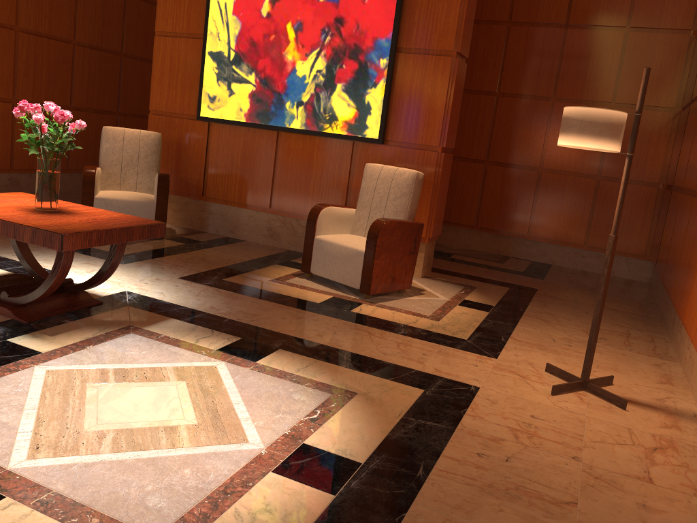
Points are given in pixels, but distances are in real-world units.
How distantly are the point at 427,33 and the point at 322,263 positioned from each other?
2.17 metres

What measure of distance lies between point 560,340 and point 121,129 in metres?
4.34

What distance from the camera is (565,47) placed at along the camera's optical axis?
6.72 metres

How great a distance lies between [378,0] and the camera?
5.20 meters

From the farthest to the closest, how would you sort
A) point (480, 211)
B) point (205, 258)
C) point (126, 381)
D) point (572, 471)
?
1. point (480, 211)
2. point (205, 258)
3. point (126, 381)
4. point (572, 471)

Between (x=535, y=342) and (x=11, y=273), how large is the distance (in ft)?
11.3

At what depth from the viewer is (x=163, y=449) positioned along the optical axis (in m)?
2.10

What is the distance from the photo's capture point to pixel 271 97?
569 cm

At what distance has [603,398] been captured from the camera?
308cm

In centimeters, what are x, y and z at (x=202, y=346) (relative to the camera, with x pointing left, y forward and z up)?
(75, 310, -56)

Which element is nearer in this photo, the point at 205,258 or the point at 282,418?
the point at 282,418

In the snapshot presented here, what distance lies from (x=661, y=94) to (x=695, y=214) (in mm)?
2876

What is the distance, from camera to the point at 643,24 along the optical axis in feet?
21.0

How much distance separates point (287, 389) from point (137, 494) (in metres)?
0.96

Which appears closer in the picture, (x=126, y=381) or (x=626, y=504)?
(x=626, y=504)

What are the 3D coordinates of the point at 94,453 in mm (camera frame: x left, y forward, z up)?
(851, 2023, -724)

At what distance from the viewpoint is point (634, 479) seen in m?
2.32

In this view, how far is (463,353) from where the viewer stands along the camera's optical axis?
3.52m

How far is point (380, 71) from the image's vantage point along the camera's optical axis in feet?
17.2

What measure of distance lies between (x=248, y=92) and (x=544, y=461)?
4.45 metres

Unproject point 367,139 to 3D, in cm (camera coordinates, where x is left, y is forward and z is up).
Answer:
(-17, 536, 87)

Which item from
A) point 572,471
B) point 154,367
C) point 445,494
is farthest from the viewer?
point 154,367

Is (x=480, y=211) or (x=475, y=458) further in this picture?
(x=480, y=211)
